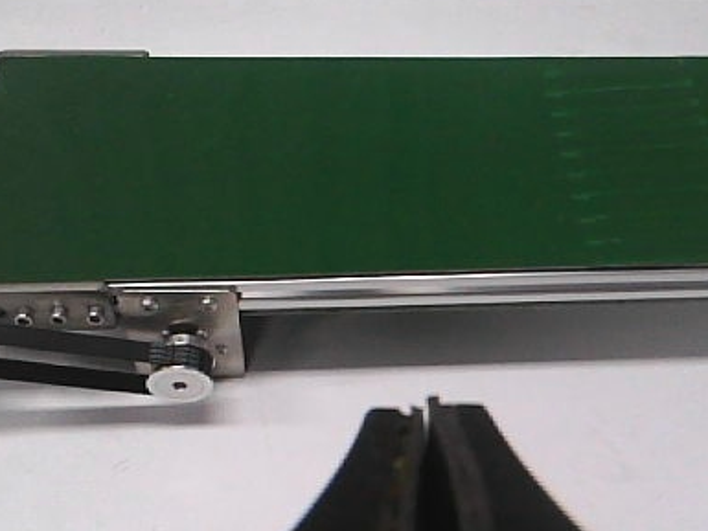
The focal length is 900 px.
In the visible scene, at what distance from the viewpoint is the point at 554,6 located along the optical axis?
63.0cm

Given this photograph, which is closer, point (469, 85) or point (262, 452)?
point (262, 452)

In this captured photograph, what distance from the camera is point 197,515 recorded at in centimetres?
39.3

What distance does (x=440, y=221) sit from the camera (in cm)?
40.6

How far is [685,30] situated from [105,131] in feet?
1.32

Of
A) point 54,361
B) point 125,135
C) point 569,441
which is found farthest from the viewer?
point 125,135

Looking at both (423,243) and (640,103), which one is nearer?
(423,243)

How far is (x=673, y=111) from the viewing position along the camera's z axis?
17.85 inches

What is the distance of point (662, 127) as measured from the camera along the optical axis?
0.45m

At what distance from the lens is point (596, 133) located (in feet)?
1.46

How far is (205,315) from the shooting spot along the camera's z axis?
0.40 meters

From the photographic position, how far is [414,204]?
41.3cm

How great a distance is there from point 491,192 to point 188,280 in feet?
0.47

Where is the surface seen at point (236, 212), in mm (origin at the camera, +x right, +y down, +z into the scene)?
(-53, -24, 410)

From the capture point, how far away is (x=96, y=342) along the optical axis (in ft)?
1.26

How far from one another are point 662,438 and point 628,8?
344 mm

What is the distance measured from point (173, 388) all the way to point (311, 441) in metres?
0.07

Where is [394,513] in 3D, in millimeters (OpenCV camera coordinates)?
(4, 25, 90)

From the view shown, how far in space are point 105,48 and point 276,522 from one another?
345 millimetres

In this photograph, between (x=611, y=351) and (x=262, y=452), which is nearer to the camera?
(x=262, y=452)

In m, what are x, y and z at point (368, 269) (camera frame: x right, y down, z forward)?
(0.006, 0.002, 0.388)

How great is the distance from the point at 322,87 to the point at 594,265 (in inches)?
6.71

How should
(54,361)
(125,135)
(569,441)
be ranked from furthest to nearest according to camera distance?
1. (125,135)
2. (569,441)
3. (54,361)
